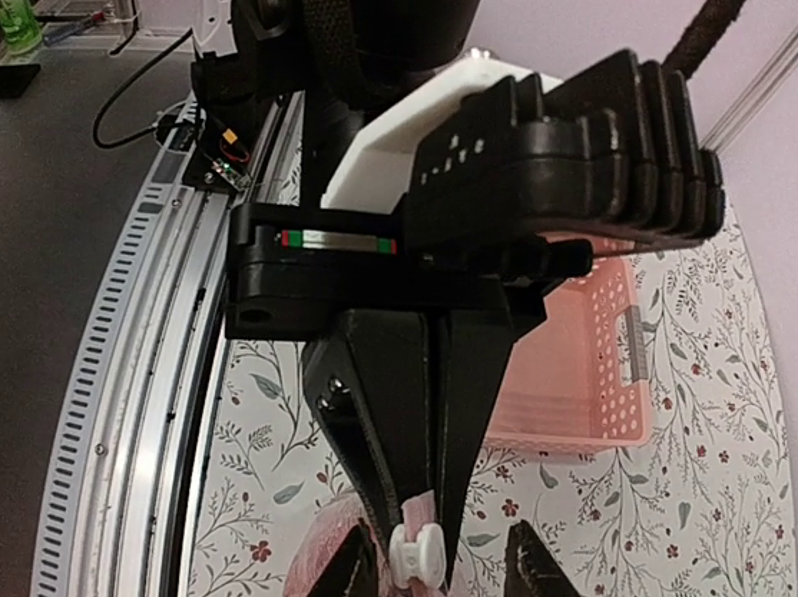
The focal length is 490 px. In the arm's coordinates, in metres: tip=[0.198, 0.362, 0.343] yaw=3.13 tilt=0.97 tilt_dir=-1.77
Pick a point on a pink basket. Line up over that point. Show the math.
Pink basket: pixel (576, 395)
Spot straight below the gripper: (421, 541)
Gap right in the picture ≈ 0.236 m
Gap up in the picture ≈ 0.141 m
Picture right, in the arm's axes = (cos(yaw), sin(yaw)) = (cos(3.13), sin(3.13)) = (-1.000, 0.012)
Picture up, in the arm's axes = (-sin(yaw), cos(yaw)) = (-0.012, -1.000)
Move = gap right × picture right + gap up × picture up = 0.236 × (-1.000, 0.012) + 0.141 × (-0.012, -1.000) = (-0.238, -0.138) m
Target = tip + move = (0.198, 0.362) + (-0.238, -0.138) = (-0.040, 0.224) m
Distance to move = √((-0.238)² + (-0.138)²) = 0.275 m
Lined up before moving (within 0.02 m)? 0.275 ≥ 0.02, so no
